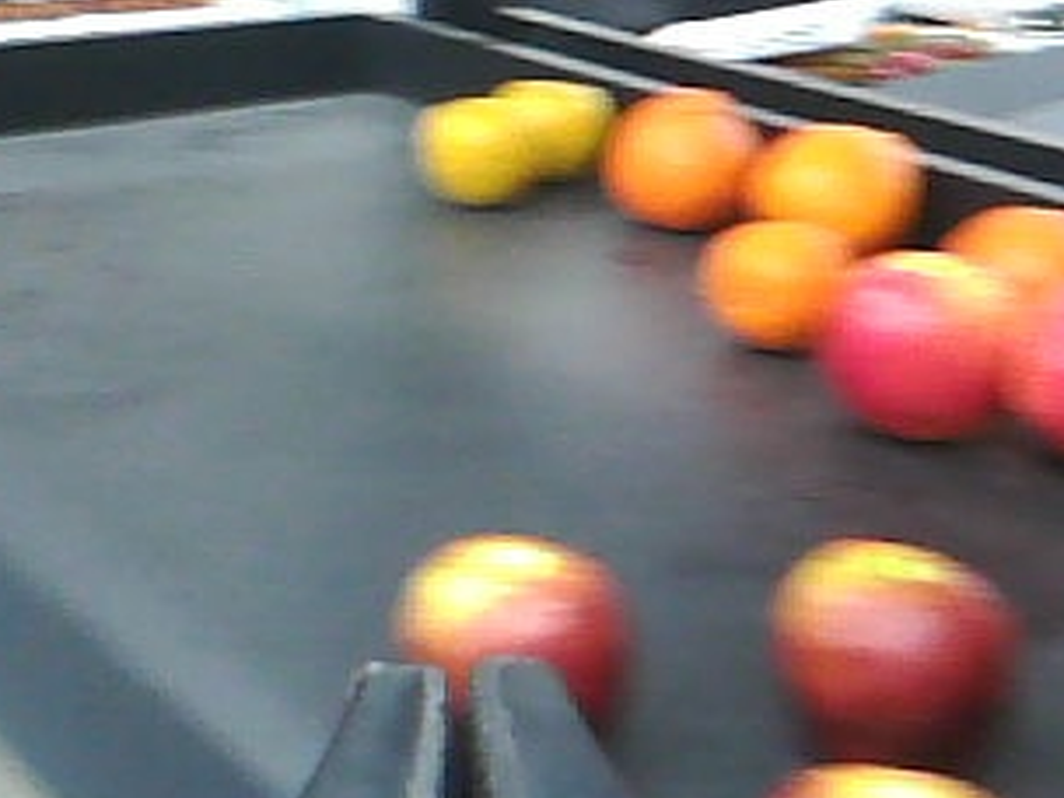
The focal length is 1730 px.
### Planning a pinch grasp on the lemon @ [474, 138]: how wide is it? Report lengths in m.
0.08 meters.

